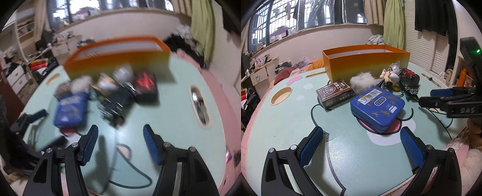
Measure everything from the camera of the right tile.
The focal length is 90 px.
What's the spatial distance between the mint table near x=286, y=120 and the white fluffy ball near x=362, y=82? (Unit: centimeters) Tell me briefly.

Best guess: 15.6 cm.

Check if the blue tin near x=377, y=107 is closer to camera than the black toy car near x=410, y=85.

yes

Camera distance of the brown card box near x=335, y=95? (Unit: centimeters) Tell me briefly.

14.4 cm, roughly.

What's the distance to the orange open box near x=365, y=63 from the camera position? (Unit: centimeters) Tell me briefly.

Approximately 18.5 cm.

